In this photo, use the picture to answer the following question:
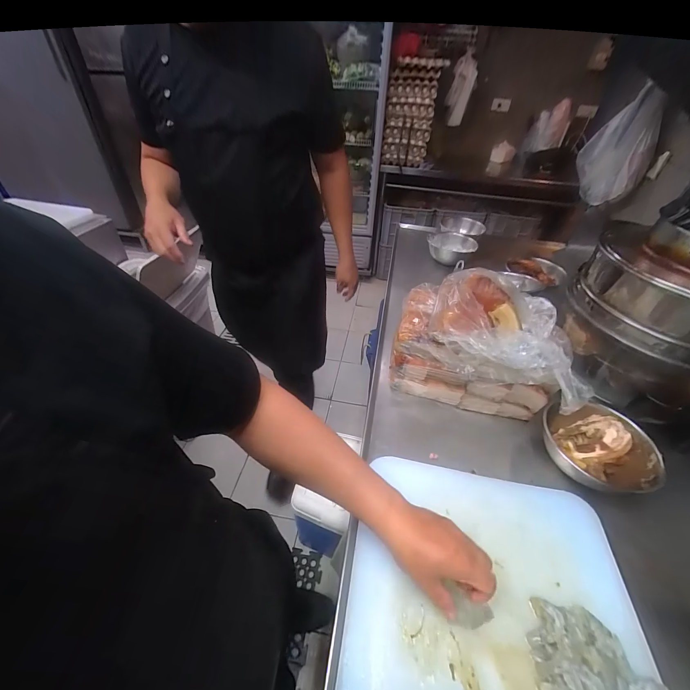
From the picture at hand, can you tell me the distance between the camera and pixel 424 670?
0.343m

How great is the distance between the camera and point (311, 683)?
912 millimetres

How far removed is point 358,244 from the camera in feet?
8.073

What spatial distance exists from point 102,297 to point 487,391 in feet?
1.919

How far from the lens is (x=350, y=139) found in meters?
2.474

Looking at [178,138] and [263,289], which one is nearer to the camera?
[178,138]

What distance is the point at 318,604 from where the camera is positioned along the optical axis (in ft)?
3.410

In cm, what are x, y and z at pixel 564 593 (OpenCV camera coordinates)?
(27.5, 31.1, 39.8)

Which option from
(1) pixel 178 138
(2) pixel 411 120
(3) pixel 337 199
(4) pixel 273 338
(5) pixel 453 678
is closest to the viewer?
(5) pixel 453 678

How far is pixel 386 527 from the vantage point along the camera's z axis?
1.179 feet

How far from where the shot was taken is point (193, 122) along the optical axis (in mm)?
723

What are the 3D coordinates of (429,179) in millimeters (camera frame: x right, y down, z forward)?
(654, -1278, 2454)

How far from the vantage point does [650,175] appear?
0.943 m

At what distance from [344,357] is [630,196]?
1400 millimetres

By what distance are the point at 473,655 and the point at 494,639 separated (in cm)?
3.1

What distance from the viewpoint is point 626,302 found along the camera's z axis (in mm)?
549

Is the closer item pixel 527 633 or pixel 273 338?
pixel 527 633

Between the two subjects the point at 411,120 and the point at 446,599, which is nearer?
the point at 446,599

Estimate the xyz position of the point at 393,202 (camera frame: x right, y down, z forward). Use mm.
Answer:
(366, -1074, 2407)

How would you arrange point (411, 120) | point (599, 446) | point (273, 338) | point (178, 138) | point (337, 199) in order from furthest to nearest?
point (411, 120), point (273, 338), point (337, 199), point (178, 138), point (599, 446)

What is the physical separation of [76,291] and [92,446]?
0.291 ft

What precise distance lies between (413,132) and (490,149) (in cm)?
59.2

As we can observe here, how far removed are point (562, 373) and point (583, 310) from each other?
0.179 m
